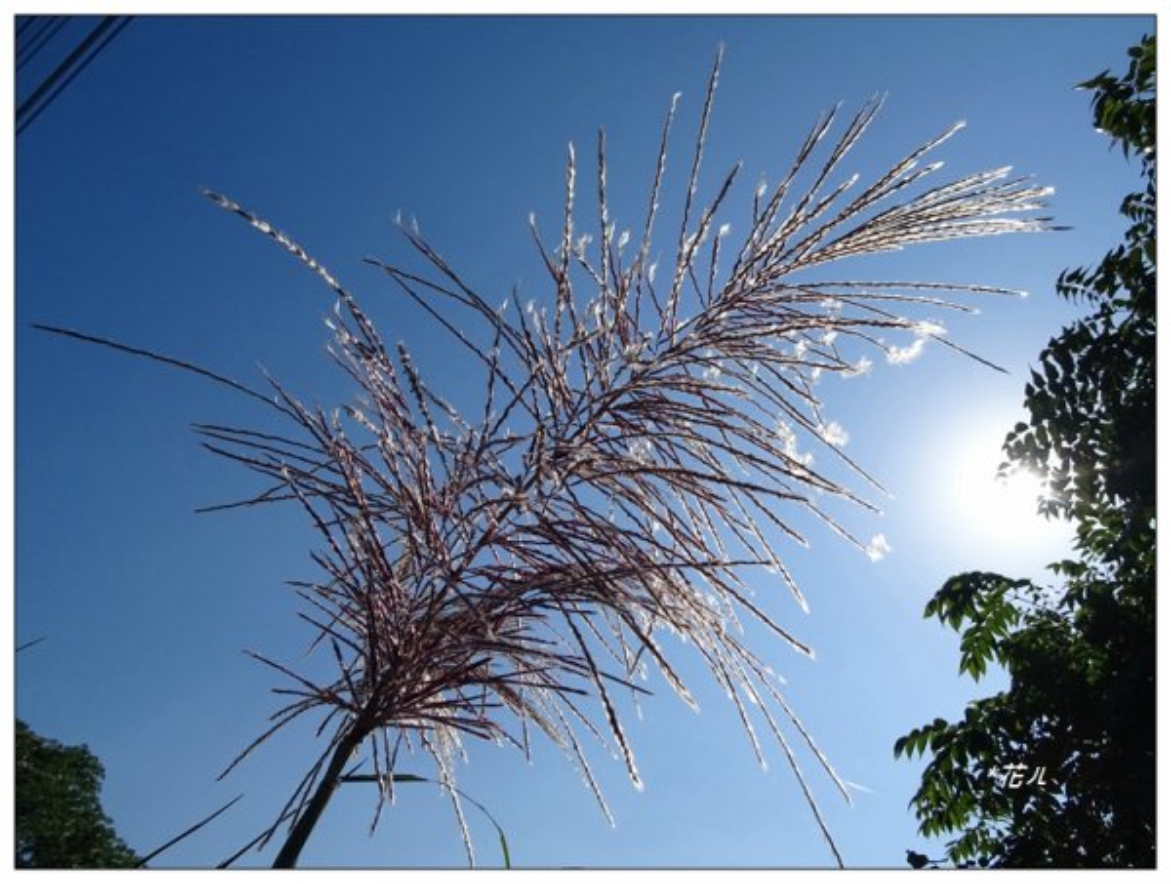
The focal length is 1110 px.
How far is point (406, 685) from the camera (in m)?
0.462
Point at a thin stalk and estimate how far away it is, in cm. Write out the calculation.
Pixel: (319, 799)
Opposite edges: (282, 867), (358, 728)
Size in pixels = √((358 − 282)² + (867 − 728)²) = 158 px
Actual size ≈ 6.0 cm
Depth = focal length × actual size ÷ size in pixels = 1110 × 6.0 ÷ 158 = 42.2 cm
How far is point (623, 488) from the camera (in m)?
0.530
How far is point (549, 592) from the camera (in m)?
0.470
